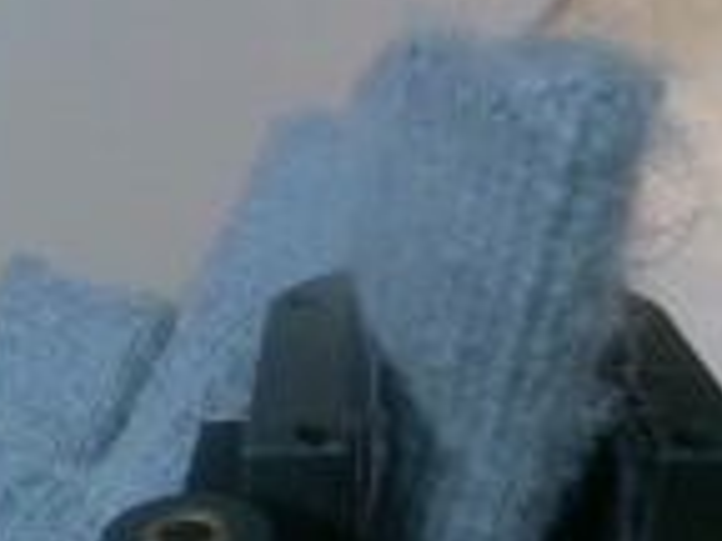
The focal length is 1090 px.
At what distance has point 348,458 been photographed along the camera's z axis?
3.00 inches

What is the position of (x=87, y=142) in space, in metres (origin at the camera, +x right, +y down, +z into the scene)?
(-0.058, -0.027, 0.231)

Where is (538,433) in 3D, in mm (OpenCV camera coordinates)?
(13, 12, 82)

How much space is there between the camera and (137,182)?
0.802 ft

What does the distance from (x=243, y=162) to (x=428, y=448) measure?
0.186 metres

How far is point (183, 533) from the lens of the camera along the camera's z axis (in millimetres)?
73

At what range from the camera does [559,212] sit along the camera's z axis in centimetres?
8.3

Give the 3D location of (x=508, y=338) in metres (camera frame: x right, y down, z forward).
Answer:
(0.011, 0.005, 0.084)

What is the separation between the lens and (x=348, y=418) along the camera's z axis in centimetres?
8.1

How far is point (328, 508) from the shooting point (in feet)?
0.251

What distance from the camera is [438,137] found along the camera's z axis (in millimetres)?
95

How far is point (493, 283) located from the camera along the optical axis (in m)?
0.086

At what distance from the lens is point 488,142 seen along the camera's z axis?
9.0 centimetres

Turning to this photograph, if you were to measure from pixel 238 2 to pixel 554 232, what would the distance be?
17.7cm

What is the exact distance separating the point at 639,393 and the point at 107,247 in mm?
180

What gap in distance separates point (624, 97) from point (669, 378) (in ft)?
0.073
